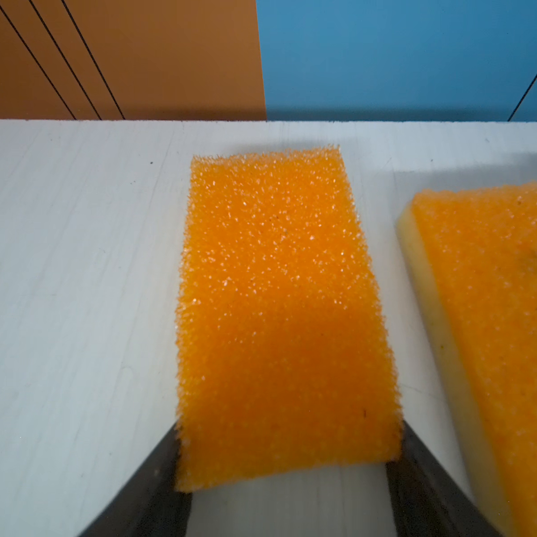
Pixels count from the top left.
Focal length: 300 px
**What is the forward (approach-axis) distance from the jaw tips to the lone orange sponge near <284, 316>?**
1.8 centimeters

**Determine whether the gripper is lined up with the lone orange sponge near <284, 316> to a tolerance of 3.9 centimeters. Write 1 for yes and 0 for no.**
1

